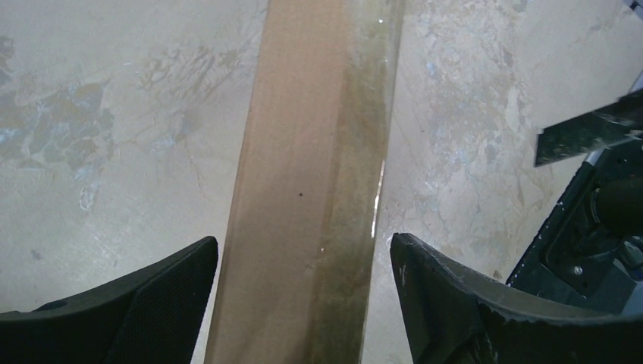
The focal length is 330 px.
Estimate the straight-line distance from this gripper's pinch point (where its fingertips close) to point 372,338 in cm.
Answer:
21.5

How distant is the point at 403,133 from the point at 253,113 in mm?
234

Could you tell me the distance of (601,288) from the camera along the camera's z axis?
0.351 m

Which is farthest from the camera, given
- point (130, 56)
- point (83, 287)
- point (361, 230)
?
point (130, 56)

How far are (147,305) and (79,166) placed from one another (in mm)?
270

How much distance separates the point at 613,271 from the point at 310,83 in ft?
1.356

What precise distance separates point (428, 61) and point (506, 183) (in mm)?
158

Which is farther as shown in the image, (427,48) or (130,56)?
(427,48)

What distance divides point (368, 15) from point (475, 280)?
11.3 centimetres

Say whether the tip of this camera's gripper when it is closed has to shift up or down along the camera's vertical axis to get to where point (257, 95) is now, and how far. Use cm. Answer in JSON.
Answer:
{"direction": "up", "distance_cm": 6.2}

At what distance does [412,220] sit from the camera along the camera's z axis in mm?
333

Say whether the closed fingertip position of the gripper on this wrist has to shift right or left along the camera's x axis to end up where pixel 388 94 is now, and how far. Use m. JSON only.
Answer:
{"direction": "right", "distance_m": 0.035}

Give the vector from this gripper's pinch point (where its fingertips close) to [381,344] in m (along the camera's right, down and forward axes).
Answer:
(0.062, 0.132, 0.168)

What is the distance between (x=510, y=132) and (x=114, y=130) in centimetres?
40.5

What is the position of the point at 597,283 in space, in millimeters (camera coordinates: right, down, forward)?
(294, 108, 350)

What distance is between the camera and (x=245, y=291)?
127 mm

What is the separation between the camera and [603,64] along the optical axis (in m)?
0.391

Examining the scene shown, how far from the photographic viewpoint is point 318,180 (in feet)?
0.429

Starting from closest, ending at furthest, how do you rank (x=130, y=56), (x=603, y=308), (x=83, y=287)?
(x=83, y=287) < (x=130, y=56) < (x=603, y=308)

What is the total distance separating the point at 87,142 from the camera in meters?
0.290

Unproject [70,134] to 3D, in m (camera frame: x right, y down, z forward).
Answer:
(-0.229, -0.045, 0.288)

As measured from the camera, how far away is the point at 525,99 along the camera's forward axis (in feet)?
1.209

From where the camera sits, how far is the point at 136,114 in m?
0.299

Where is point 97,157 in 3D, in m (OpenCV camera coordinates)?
(-0.206, -0.025, 0.290)

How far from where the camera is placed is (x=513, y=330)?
0.061m

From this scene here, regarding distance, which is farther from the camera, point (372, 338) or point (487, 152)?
point (487, 152)
